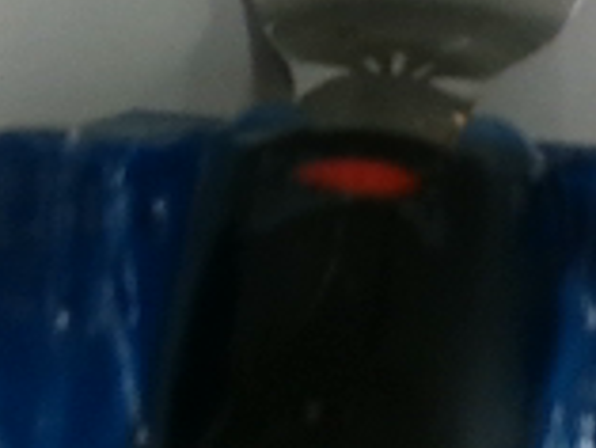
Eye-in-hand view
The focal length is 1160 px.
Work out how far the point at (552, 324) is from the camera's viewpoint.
Somewhere near 7.5 centimetres.
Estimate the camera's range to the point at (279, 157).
Close to 9.2 centimetres.
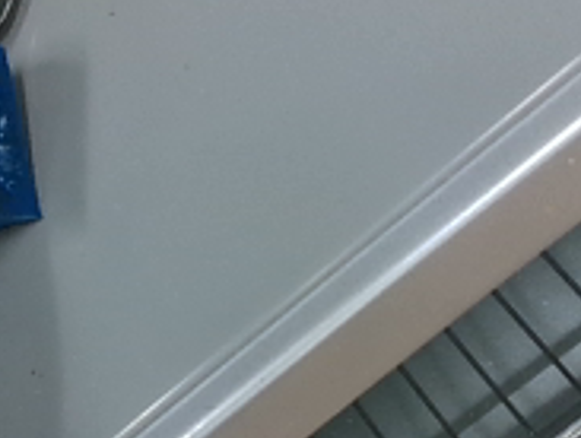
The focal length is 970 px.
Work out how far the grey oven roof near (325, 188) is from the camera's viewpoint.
Somewhere near 19.8 centimetres.
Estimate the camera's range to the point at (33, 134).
Close to 23.0 centimetres.
